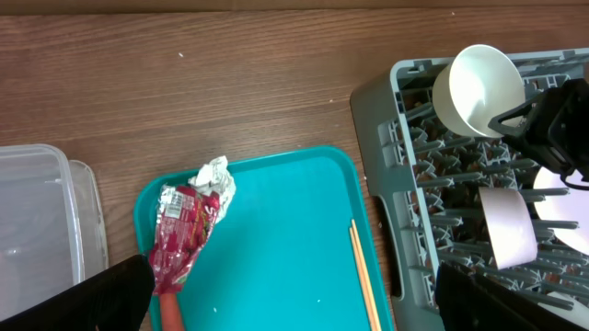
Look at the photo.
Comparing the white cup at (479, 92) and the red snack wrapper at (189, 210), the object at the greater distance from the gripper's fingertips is the white cup.
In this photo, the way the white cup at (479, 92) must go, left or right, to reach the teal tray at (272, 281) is left.
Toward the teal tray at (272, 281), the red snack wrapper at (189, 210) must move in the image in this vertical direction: down.
